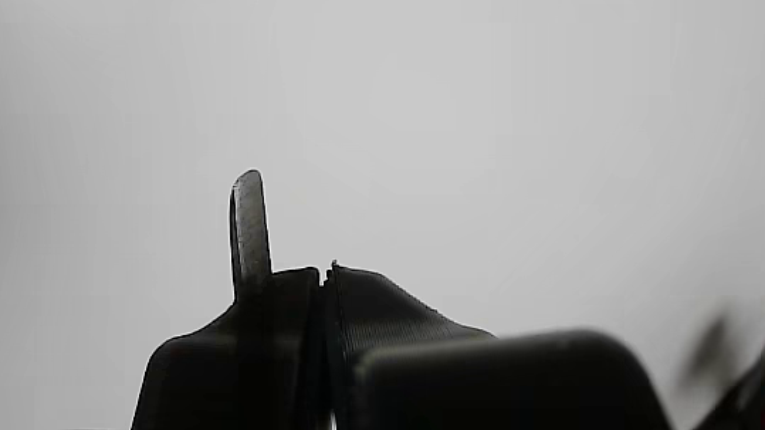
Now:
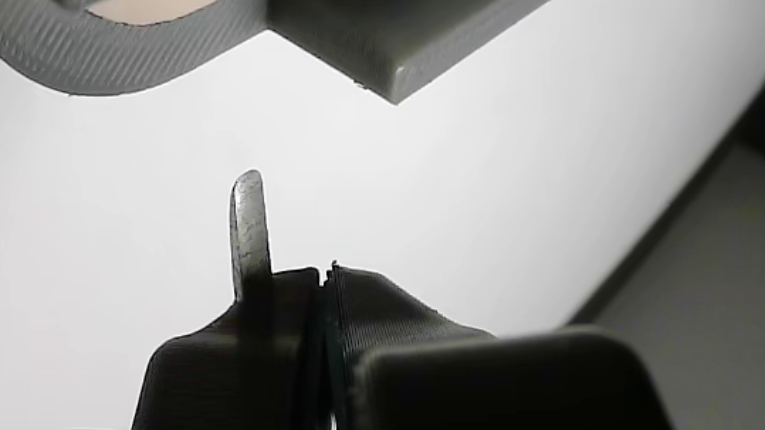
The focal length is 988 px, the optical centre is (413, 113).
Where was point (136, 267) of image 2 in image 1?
[374, 67]
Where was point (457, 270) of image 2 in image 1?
[742, 115]
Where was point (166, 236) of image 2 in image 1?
[399, 37]
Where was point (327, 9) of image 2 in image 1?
out of view
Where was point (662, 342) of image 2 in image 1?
out of view
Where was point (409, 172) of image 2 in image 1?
out of view
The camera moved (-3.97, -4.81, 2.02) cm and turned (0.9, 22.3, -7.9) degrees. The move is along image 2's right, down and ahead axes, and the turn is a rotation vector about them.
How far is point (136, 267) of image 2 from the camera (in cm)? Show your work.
Same point in image 1: (374, 67)
Lens distortion: too large to triangulate
Estimated depth ≈ 20.1 cm
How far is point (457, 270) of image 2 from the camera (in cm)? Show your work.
Same point in image 1: (742, 115)
Lens distortion: too large to triangulate
Estimated depth ≈ 39.5 cm
